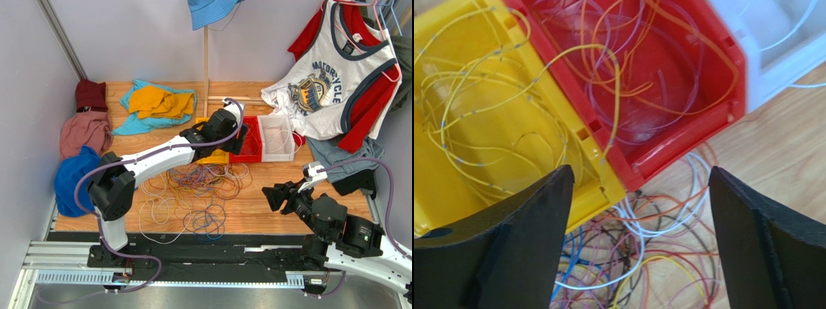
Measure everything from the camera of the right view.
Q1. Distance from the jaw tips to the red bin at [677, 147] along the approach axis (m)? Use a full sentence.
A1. The approach depth from the fingertips to the red bin at [677, 147] is about 0.076 meters.

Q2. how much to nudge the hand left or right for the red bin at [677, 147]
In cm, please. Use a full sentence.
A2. The left-right offset of the red bin at [677, 147] with respect to the end effector is 2.8 centimeters to the right.

